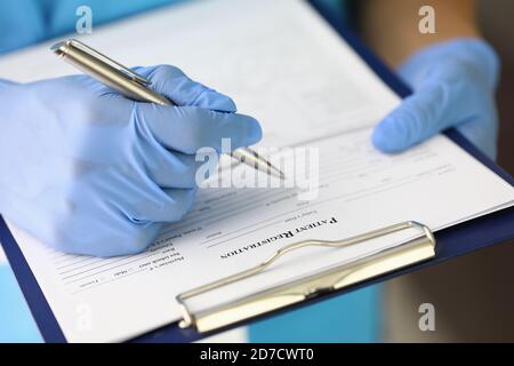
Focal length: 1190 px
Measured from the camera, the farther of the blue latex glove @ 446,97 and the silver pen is the blue latex glove.
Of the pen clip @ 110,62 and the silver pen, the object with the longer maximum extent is the silver pen.
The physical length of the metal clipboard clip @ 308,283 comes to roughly 11.8 cm.
